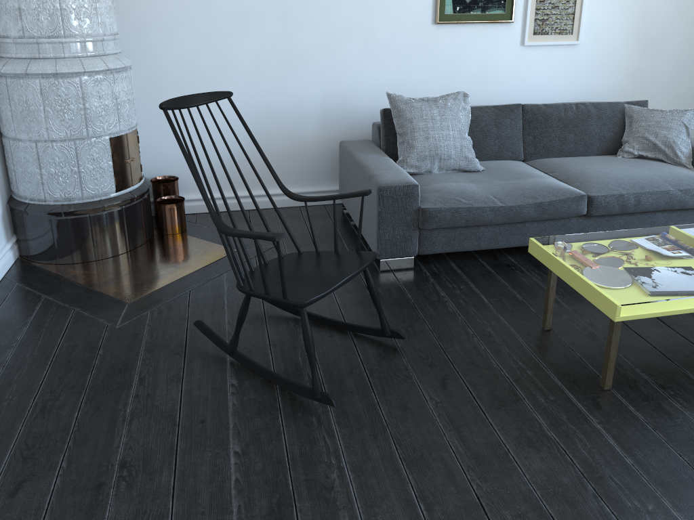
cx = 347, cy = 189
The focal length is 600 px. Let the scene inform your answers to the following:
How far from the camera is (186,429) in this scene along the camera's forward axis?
2.00 metres

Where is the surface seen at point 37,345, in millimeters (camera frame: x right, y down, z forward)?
(-1286, 652, 2480)

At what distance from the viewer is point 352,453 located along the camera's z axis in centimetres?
190

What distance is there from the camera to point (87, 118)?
10.1 feet

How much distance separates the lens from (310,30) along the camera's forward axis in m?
3.82

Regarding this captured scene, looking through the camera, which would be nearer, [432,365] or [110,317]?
[432,365]

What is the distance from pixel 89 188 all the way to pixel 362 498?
222 centimetres

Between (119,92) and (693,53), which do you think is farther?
(693,53)

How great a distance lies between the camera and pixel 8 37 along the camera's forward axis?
297 cm

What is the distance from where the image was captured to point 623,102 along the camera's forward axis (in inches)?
160

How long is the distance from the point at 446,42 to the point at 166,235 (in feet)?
7.26

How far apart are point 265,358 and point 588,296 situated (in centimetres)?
126

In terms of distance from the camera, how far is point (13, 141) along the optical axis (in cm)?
309

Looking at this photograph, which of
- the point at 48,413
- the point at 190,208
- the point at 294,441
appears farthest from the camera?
the point at 190,208

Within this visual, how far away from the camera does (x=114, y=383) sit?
2239 millimetres

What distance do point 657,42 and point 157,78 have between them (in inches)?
139

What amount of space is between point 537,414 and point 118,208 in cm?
237

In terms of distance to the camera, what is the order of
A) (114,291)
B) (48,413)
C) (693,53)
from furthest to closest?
(693,53) > (114,291) > (48,413)

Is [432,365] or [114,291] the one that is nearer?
[432,365]

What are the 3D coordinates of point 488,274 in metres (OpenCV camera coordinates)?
(0.74, 0.45, 3.12)

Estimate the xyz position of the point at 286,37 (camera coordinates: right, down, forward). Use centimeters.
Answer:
(-39, -96, 380)

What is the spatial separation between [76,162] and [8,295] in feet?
2.39

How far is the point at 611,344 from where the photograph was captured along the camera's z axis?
7.03 feet
